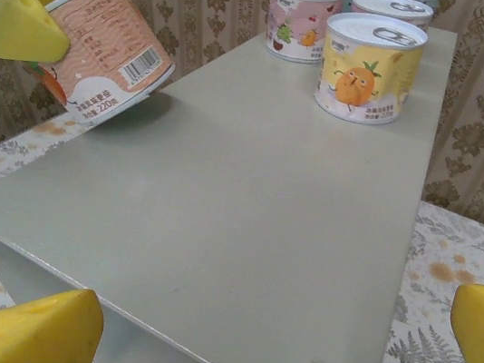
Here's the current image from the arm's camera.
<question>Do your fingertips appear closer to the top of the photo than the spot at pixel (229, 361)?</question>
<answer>Yes.</answer>
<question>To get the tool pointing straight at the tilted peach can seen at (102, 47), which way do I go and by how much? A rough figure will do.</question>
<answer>That's 4 inches left and 2 inches up.</answer>
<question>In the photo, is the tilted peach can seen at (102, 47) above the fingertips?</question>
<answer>Yes.</answer>
